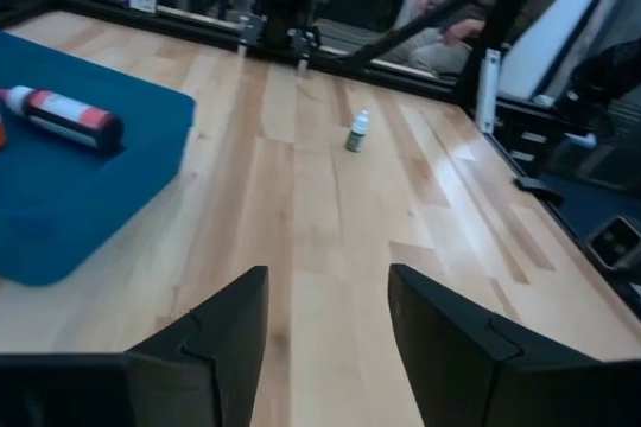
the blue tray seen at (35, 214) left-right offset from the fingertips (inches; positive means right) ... -5.7
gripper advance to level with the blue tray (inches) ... 3.4
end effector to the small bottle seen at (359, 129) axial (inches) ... 14.6
